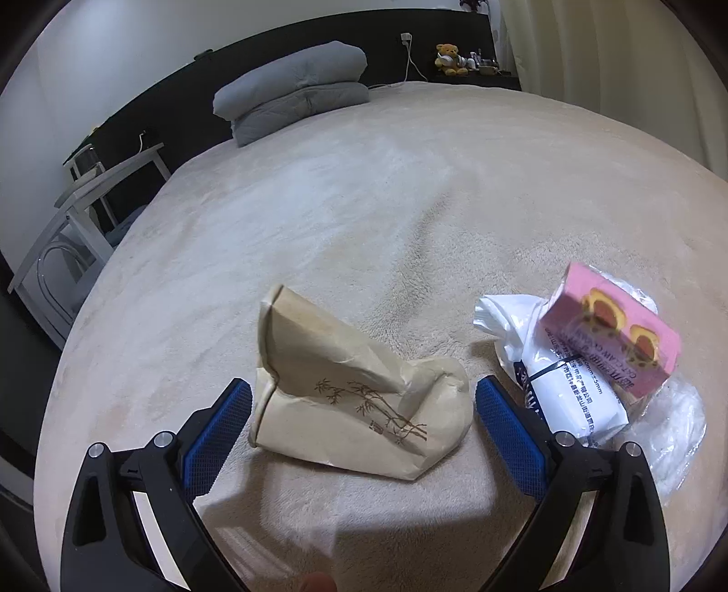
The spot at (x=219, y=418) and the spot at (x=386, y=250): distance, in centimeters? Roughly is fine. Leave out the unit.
14
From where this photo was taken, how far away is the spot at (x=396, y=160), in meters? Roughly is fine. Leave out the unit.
0.33
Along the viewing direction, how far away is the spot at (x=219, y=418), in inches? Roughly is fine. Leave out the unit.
3
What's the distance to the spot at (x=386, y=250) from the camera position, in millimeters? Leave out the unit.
184
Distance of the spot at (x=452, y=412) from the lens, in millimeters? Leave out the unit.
95
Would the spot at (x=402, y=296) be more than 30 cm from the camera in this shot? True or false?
false
